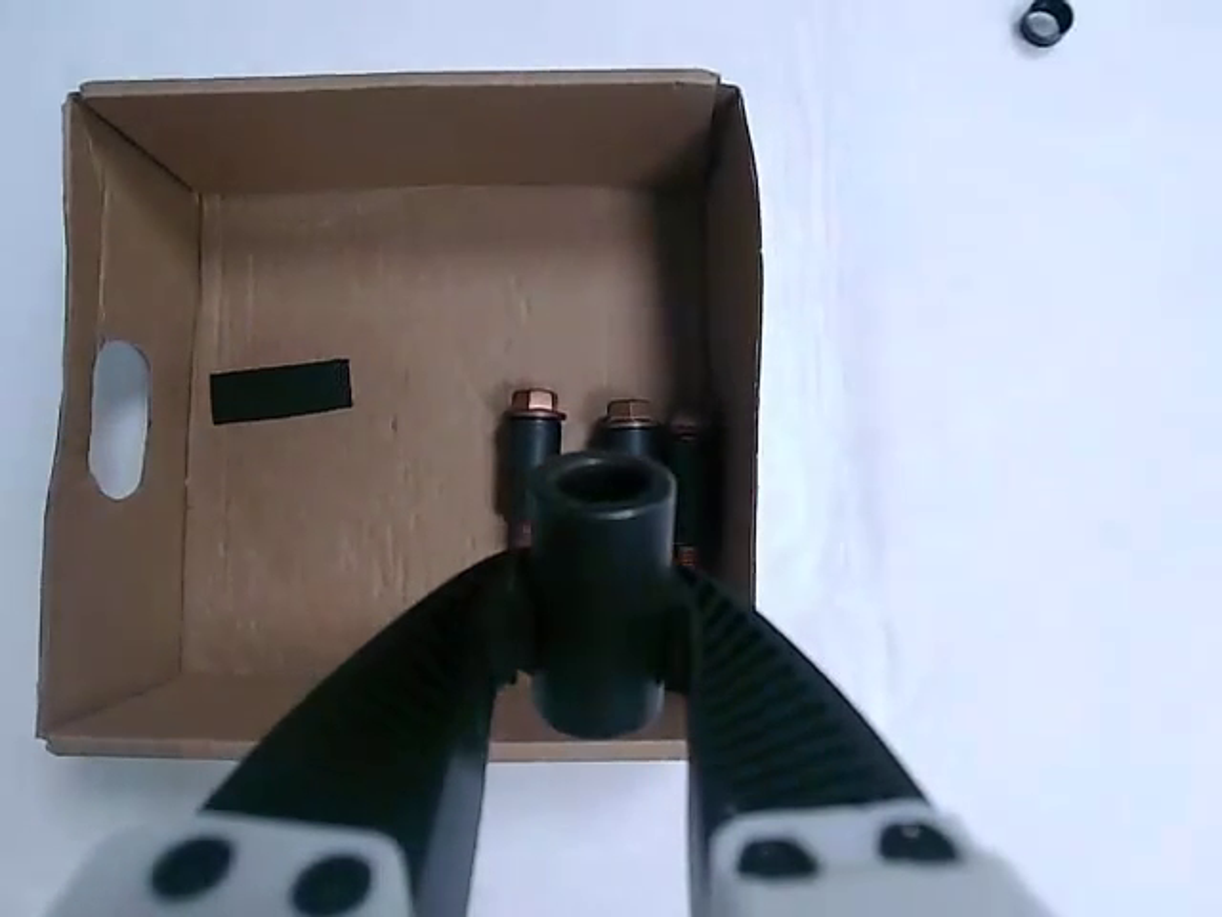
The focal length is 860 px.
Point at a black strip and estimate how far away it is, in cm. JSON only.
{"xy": [294, 390], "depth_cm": 29.0}
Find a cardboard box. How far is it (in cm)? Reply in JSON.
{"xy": [468, 237], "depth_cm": 29.1}
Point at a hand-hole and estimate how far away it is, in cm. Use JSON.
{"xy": [121, 371], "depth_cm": 29.7}
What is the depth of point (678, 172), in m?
0.279
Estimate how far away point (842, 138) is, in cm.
29.0
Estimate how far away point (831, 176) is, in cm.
28.9
